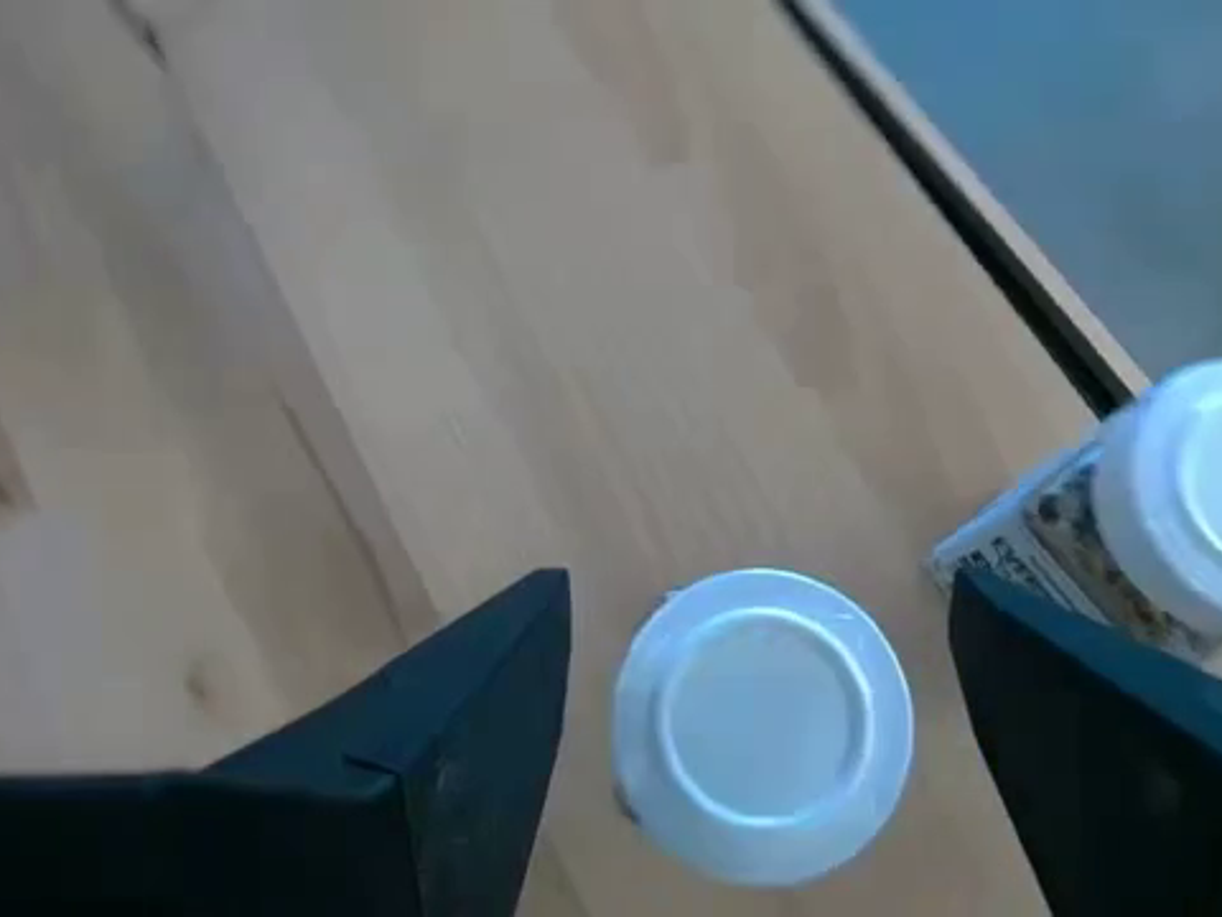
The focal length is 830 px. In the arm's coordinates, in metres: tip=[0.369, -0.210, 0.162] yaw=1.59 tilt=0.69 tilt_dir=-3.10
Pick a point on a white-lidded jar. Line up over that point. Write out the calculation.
White-lidded jar: at (767, 709)
Spot straight below the gripper: (756, 621)
Error right in the image ≈ 0.001 m
Error up in the image ≈ -0.012 m
Image right, in the arm's axes = (cos(yaw), sin(yaw)) = (cos(1.59), sin(1.59)) = (-0.019, 1.000)
Image up, in the arm's axes = (-sin(yaw), cos(yaw)) = (-1.000, -0.019)
Move = error right · image right + error up · image up = 0.001 · (-0.019, 1.000) + (-0.012) · (-1.000, -0.019) = (0.012, 0.001) m
New position = tip + move = (0.369, -0.210) + (0.012, 0.001) = (0.381, -0.209) m
Length of the move = √(0.012² + 0.001²) = 0.012 m
Lined up before moving (within 0.02 m)? 0.012 < 0.02, so yes
